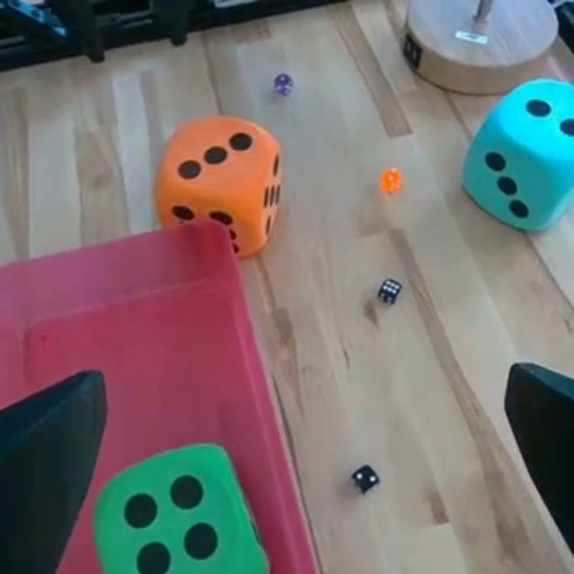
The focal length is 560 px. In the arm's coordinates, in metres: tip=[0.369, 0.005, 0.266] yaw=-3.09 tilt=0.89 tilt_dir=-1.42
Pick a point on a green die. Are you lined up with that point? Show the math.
Green die: pixel (176, 523)
Going straight down, the gripper lands at: (335, 556)
Offset right in the picture ≈ -0.080 m
Offset up in the picture ≈ 0.007 m
Picture right, in the arm's axes = (cos(yaw), sin(yaw)) = (cos(-3.09), sin(-3.09)) = (-0.999, -0.052)
Picture up, in the arm's axes = (-sin(yaw), cos(yaw)) = (0.052, -0.999)
Move = offset right · picture right + offset up · picture up = -0.080 · (-0.999, -0.052) + 0.007 · (0.052, -0.999) = (0.080, -0.003) m
Target = tip + move = (0.369, 0.005) + (0.080, -0.003) = (0.449, 0.002) m
Distance to move = √(0.080² + (-0.003)²) = 0.080 m
Lined up (within 0.02 m)? 0.080 ≥ 0.02, so no
